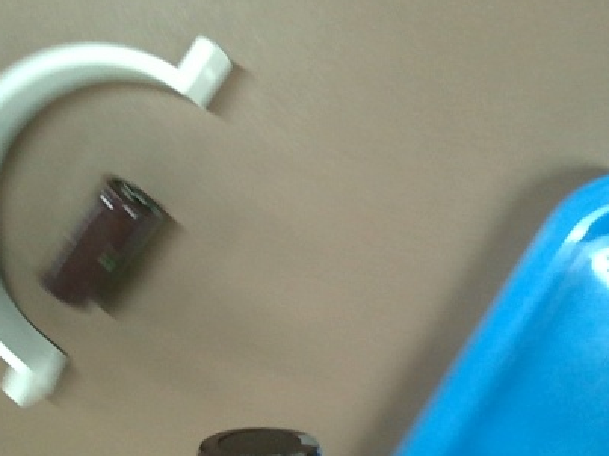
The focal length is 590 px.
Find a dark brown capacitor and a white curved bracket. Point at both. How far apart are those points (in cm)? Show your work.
Dark brown capacitor: at (123, 219), depth ≈ 26.6 cm
White curved bracket: at (53, 73), depth ≈ 26.8 cm
Gap across the image ≈ 7.6 cm
Depth gap = 26.8 - 26.6 = 0.2 cm
Straight-line distance = √(gap across the image² + depth gap²) = √(7.6² + 0.2²) = 7.6 cm
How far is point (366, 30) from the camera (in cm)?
25.8
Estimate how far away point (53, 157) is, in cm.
29.6
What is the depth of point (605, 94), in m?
0.243
